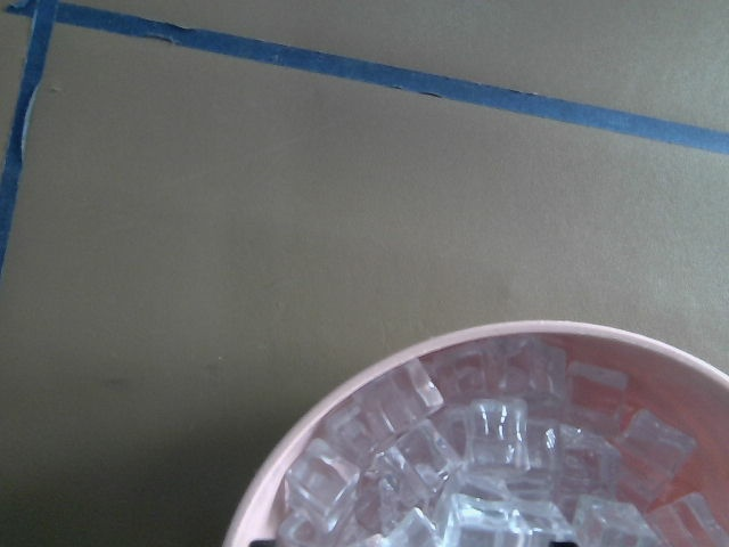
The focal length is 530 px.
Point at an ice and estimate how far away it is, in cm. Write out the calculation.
Pixel: (606, 523)
Edge pixels: (573, 521), (644, 521)
Size in pixels = 644 - 573 = 71 px
Real size ≈ 2.6 cm
Distance from the camera = focal length · real size / size in pixels = 530 · 2.6 / 71 = 19.4 cm
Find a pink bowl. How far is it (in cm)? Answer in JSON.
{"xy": [674, 384], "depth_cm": 18.5}
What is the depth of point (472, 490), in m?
0.195
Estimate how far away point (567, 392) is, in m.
0.204
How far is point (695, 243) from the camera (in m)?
0.257
